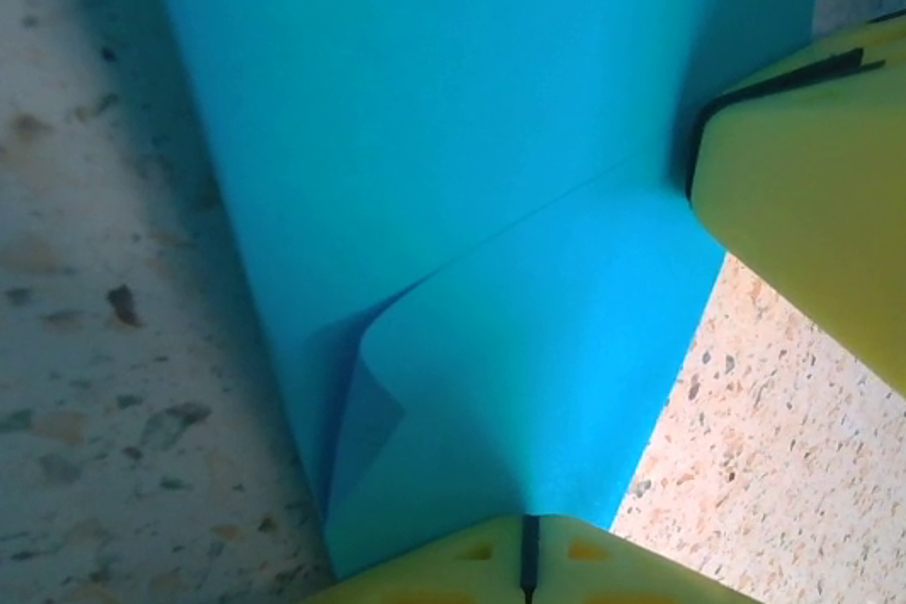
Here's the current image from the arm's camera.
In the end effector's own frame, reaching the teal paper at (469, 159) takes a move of 6 millimeters left, 55 millimeters up and 1 millimeter forward.
